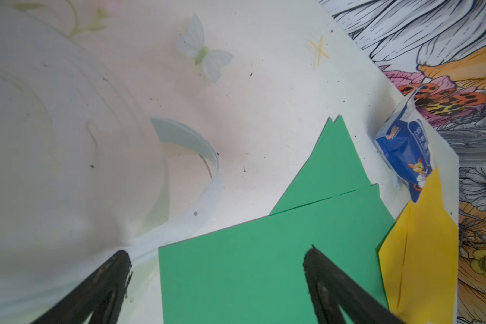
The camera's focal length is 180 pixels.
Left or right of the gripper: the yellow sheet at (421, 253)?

right

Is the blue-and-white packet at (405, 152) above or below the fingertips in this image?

above

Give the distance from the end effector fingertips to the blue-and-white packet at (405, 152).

around 29.2 centimeters

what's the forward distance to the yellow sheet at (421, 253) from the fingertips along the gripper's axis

around 15.1 centimeters

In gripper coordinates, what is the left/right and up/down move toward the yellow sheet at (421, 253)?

35.2 centimeters to the right, 19.5 centimeters down

